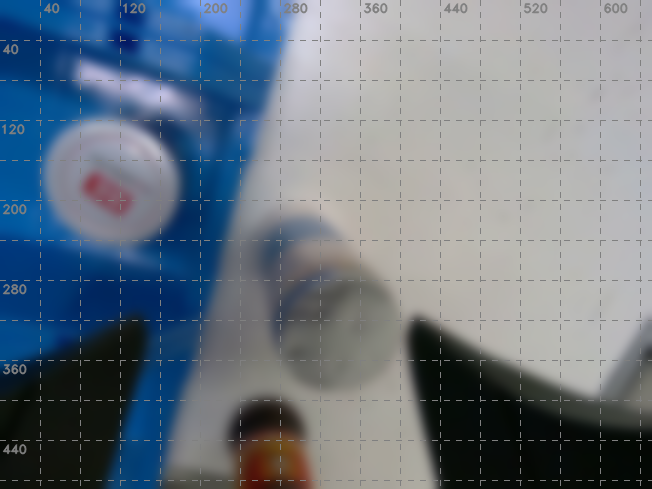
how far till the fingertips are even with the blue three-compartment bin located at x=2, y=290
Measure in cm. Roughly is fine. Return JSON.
{"answer_cm": 6}

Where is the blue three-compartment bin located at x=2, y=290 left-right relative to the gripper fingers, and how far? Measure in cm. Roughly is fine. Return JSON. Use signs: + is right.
{"right_cm": -15}

